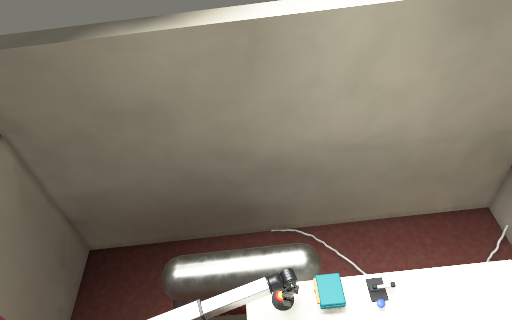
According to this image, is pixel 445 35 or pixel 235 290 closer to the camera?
pixel 235 290

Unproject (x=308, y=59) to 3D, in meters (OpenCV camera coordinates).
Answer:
(0.285, -0.545, 2.092)

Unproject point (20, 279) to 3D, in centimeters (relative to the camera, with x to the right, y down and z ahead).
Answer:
(-144.0, 73.1, 235.9)

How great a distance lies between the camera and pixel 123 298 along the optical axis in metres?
2.933

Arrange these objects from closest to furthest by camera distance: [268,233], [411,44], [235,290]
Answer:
[235,290] → [411,44] → [268,233]

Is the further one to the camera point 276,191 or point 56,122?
point 276,191

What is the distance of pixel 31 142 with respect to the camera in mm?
2388

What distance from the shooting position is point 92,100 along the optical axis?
7.201 ft

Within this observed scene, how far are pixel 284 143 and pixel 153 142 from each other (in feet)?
2.759

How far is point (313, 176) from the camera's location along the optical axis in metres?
2.776

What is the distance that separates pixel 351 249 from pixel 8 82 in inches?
100.47

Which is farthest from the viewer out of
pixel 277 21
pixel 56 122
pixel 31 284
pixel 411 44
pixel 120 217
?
pixel 120 217

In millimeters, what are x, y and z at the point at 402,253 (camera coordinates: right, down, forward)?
(1126, 719, 2966)

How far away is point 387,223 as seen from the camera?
3166mm

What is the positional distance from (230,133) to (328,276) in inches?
40.64

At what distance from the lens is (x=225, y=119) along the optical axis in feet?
7.719

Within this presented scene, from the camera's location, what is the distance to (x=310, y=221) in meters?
3.171

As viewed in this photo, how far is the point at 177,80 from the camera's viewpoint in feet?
7.006

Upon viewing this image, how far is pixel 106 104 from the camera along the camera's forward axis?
87.42 inches

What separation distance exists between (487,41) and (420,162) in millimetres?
934

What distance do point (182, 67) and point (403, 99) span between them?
1.316m

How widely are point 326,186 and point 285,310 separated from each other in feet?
3.592

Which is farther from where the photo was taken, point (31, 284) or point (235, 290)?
point (31, 284)
